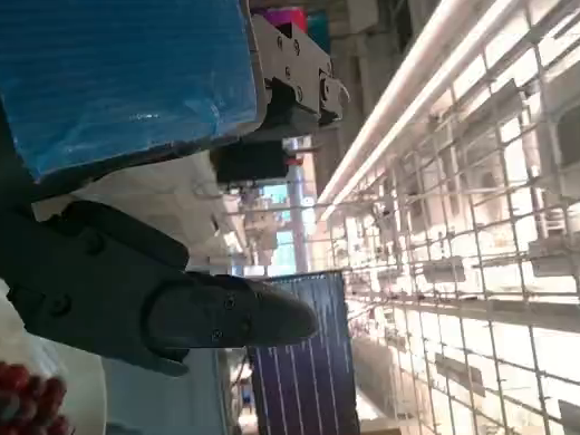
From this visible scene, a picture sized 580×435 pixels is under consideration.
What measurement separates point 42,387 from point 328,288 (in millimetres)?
1157

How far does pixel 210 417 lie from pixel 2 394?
850mm

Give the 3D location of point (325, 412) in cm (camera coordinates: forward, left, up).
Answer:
(139.7, -11.4, -63.0)

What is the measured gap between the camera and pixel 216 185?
2.45 m

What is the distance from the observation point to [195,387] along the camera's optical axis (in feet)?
3.45

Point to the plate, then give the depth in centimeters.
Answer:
(84, 402), 39.6 centimeters

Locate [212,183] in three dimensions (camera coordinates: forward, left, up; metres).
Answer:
(2.438, 0.433, 0.189)

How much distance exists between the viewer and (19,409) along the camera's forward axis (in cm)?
26.7

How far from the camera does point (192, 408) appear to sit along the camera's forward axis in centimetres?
103.9

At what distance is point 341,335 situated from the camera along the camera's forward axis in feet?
4.64

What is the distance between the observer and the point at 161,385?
107.1cm

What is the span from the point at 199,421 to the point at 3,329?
0.82 m

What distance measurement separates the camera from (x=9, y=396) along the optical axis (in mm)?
260

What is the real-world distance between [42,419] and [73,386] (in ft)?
0.38

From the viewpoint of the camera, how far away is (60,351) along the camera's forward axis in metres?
0.38
